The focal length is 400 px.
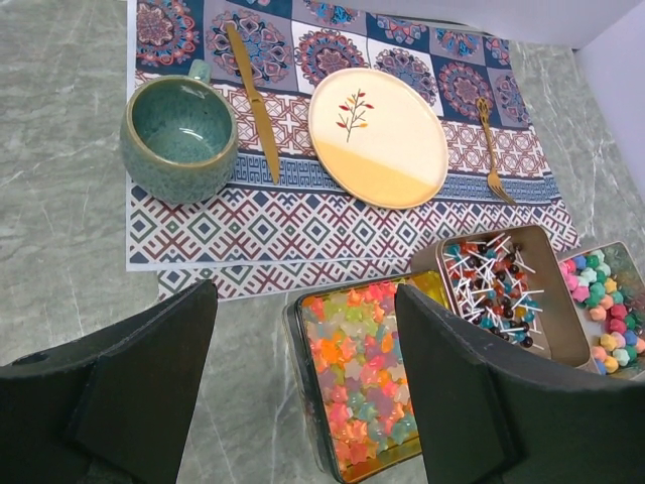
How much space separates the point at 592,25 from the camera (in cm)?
75.2

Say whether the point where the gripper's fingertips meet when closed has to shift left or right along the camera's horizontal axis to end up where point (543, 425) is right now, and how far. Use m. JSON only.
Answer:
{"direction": "right", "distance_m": 0.036}

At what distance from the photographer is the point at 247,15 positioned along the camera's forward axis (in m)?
0.502

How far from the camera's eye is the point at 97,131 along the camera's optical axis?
0.395 m

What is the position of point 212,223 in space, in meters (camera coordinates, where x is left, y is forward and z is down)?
(0.113, 0.410, -0.022)

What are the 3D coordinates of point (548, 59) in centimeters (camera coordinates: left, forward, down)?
(-43.8, 75.1, -35.5)

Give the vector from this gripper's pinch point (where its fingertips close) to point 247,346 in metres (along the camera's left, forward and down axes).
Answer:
(0.066, 0.238, 0.082)

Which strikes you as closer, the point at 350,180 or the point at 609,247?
the point at 350,180

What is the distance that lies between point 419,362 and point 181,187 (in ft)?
0.954

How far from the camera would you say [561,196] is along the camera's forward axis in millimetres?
637

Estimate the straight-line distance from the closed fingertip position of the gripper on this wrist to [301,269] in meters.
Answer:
0.283

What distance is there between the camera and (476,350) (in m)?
0.085

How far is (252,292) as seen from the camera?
0.404 metres

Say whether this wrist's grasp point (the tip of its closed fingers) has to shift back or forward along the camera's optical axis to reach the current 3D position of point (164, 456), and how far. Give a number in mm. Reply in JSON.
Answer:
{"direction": "back", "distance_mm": 46}

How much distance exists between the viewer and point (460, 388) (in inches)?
3.26

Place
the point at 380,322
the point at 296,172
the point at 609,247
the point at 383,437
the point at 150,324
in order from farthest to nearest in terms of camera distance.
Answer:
the point at 609,247 → the point at 296,172 → the point at 380,322 → the point at 383,437 → the point at 150,324

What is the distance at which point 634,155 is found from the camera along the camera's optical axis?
760 millimetres

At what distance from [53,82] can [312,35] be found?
31.9cm

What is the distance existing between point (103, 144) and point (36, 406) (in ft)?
1.313

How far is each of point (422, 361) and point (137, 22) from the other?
498mm

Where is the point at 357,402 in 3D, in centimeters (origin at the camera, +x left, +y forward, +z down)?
(-3.7, 39.9, 16.1)

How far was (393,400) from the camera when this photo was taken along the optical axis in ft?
1.359

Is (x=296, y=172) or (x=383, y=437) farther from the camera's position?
(x=296, y=172)

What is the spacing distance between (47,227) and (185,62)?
0.239m

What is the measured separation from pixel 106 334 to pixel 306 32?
0.540 metres

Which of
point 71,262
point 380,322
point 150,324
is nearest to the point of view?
point 150,324

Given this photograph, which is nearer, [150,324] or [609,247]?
[150,324]
